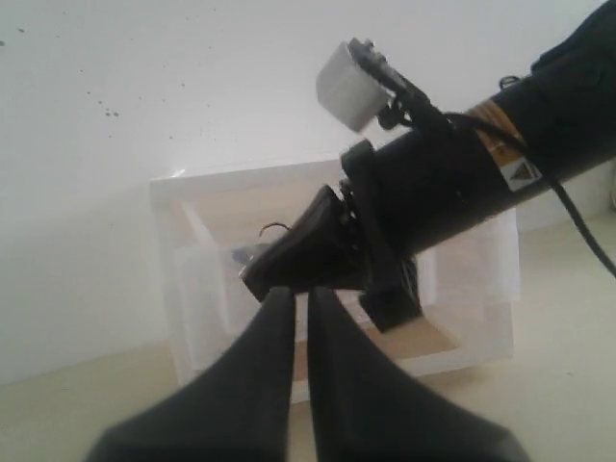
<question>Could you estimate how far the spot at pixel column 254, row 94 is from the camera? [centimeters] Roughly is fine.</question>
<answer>around 65 centimeters</answer>
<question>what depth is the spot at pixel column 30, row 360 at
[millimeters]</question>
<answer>around 618 millimeters</answer>
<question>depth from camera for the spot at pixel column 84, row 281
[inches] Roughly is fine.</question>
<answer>around 24 inches</answer>
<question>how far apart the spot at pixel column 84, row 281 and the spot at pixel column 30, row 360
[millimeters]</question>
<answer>around 122 millimeters</answer>
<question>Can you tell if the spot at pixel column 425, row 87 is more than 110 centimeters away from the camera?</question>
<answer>nope</answer>
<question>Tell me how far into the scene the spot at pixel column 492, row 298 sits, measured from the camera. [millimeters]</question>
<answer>around 618 millimeters</answer>
